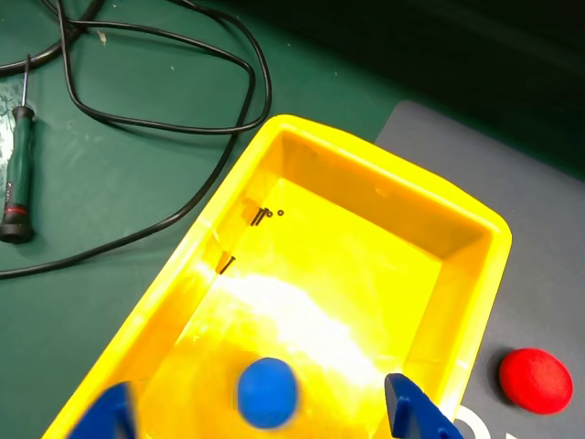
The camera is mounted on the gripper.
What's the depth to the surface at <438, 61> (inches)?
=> 10.1 inches.
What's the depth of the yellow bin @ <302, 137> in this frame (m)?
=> 0.180 metres.
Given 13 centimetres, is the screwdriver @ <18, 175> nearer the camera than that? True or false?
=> False.
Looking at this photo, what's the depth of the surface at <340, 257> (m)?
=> 0.204 metres.
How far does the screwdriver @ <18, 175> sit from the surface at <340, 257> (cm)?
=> 21.7 centimetres.
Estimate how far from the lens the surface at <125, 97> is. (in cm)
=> 24.0 centimetres.
